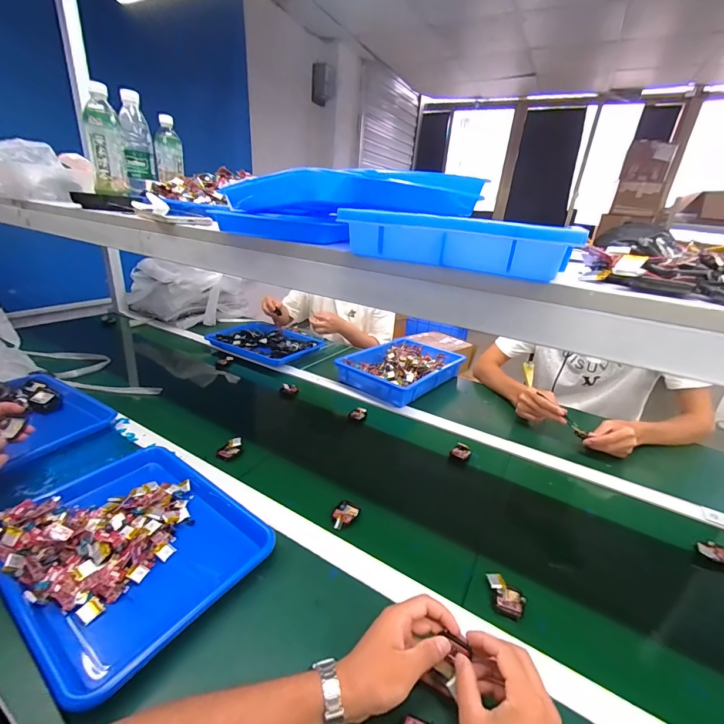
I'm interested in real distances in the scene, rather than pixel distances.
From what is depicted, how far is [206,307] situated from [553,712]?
1301 millimetres

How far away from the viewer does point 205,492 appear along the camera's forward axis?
0.60m

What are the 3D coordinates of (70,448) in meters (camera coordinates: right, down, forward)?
(-0.537, 0.160, 0.673)

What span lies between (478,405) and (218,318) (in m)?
0.97

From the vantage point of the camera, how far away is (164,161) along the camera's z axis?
87.1 centimetres

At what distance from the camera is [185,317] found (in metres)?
1.30

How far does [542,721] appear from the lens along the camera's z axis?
285 mm

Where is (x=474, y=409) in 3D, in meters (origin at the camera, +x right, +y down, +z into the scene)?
(0.303, 0.127, 0.981)

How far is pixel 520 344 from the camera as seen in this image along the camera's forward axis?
1.08 m

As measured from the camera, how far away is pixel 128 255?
1.33m

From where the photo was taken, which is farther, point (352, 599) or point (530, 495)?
point (530, 495)

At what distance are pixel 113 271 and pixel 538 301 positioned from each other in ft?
4.67

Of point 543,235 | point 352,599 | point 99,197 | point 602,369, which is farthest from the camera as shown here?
point 602,369

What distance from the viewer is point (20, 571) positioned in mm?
431

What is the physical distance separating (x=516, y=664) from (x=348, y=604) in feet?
0.68

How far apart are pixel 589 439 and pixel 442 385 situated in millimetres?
401

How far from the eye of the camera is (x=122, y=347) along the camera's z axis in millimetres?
1376

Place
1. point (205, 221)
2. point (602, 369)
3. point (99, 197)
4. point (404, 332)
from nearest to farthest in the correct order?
point (205, 221) → point (99, 197) → point (602, 369) → point (404, 332)

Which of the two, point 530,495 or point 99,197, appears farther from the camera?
point 530,495

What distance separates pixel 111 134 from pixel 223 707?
0.88 meters

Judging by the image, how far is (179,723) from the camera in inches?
11.60

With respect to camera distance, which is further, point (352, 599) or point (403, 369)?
point (403, 369)

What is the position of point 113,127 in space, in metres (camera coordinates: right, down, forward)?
(-0.465, -0.440, 0.683)
